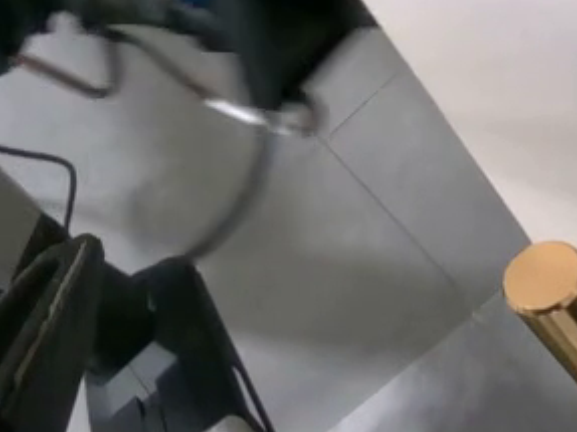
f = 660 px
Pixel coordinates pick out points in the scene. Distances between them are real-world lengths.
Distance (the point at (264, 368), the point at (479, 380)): 13.6 inches.
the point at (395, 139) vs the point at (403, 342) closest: The point at (395, 139).
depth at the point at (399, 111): 28.5 inches.
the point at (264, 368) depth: 35.6 inches.
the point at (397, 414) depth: 39.8 inches.
